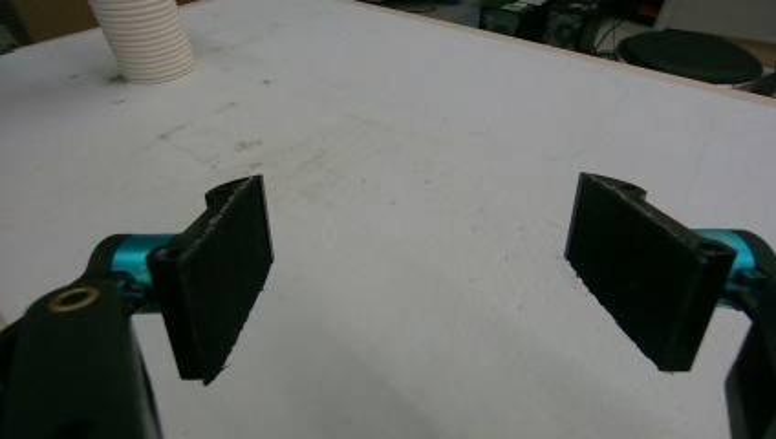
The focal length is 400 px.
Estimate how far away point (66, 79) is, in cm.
40.7
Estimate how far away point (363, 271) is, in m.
0.22
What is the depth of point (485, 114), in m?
0.34
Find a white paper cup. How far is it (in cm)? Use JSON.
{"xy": [141, 26], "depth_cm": 36.9}
